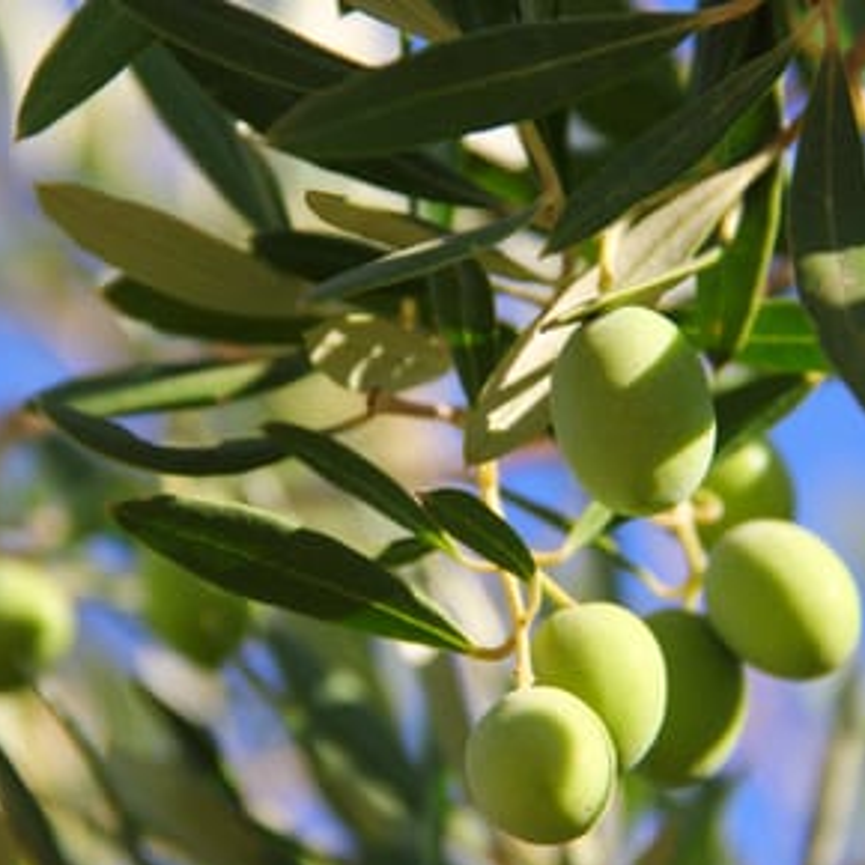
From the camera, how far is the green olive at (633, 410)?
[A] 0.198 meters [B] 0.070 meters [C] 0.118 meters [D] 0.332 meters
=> [D] 0.332 meters
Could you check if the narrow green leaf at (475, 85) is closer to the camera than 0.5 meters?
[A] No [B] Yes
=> [B] Yes
